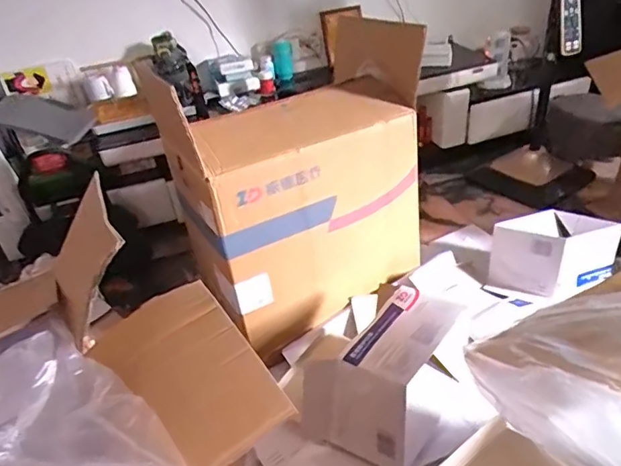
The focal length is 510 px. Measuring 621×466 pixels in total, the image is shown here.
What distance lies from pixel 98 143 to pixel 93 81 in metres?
0.200

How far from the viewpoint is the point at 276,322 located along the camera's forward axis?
126.9 cm

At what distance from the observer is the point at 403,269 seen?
54.38 inches

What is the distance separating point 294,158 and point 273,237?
184 millimetres

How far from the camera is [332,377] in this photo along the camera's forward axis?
103.4 centimetres

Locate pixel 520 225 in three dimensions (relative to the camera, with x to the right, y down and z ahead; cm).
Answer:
(56.6, -1.9, 138.0)

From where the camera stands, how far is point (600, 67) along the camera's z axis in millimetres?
1525

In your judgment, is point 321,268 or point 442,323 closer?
point 442,323

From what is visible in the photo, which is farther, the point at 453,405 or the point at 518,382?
the point at 453,405

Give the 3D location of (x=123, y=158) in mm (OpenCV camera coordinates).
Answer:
(-580, -231, 1580)

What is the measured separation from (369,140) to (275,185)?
25.6 cm

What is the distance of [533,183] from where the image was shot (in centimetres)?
187.1

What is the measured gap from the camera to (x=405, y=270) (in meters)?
1.382

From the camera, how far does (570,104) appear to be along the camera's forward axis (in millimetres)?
1832

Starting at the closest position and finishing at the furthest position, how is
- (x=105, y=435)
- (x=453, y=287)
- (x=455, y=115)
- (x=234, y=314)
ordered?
(x=105, y=435) < (x=234, y=314) < (x=453, y=287) < (x=455, y=115)

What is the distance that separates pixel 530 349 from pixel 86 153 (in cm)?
151.6

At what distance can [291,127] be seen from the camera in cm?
121.4

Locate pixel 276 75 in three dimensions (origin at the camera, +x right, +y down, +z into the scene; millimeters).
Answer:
(-133, -616, 2000)

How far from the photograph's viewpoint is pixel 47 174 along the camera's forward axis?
5.315ft

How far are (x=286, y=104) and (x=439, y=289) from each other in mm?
604

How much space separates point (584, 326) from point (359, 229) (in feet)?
2.189

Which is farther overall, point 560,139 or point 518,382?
point 560,139

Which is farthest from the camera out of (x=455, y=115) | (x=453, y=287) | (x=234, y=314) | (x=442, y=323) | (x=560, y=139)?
(x=455, y=115)
